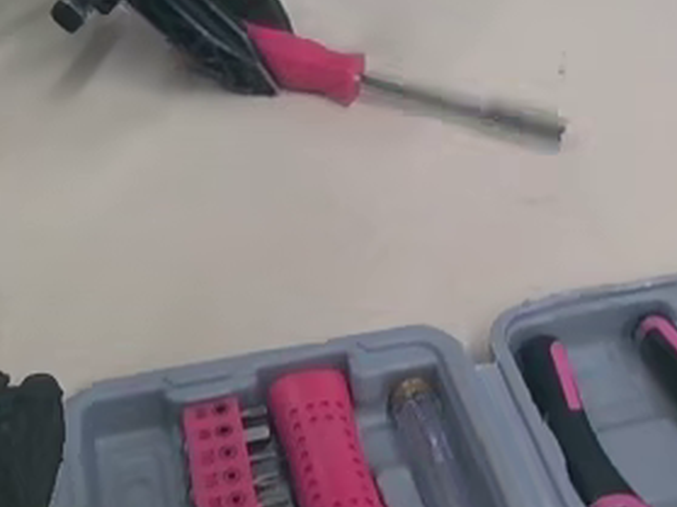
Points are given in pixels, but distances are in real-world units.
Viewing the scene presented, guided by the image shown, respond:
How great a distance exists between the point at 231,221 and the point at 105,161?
0.058 m

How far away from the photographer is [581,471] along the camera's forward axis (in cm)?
25.1

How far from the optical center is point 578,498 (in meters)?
0.243

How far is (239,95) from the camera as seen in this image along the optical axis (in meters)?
0.383

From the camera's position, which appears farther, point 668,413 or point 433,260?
point 433,260

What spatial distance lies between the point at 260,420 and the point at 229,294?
0.053 metres

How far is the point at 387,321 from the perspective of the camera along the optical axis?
0.297 metres

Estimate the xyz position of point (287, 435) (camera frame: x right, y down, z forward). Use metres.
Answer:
(-0.014, 0.050, 0.259)

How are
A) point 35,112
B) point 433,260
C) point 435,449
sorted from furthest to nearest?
point 35,112 > point 433,260 > point 435,449

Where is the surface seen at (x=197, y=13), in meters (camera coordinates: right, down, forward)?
(-0.055, -0.093, 0.377)

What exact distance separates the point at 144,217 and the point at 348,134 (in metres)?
0.085

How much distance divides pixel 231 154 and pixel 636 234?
14.7 cm

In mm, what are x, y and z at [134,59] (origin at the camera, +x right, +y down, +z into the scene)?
(-84, -79, 400)

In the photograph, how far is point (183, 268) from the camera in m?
0.314

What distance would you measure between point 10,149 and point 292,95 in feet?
0.359

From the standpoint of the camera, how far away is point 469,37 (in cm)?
41.5

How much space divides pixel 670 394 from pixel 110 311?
17.1 centimetres

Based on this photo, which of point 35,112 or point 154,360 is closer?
point 154,360

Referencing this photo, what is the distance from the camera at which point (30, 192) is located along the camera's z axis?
0.343 m

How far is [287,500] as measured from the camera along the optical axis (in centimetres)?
24.7

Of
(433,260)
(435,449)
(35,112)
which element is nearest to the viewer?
(435,449)

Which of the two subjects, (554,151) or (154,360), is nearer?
(154,360)

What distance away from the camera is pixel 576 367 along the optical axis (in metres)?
0.286
